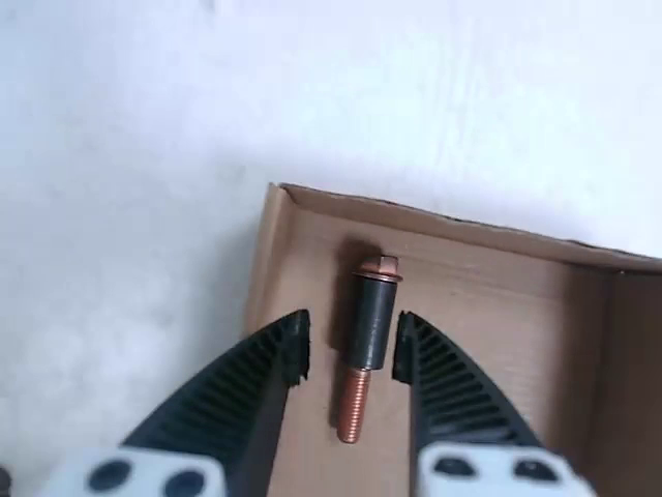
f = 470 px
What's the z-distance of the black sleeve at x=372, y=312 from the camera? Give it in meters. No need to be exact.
That's 0.18 meters.
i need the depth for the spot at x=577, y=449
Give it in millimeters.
Roughly 197 millimeters from the viewpoint.
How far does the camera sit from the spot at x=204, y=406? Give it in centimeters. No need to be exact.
9 centimeters, roughly.
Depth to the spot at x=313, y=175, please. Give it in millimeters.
It's 191 millimeters away.
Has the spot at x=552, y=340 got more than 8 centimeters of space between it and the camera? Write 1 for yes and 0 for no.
1
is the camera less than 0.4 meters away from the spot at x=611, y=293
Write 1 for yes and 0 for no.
1
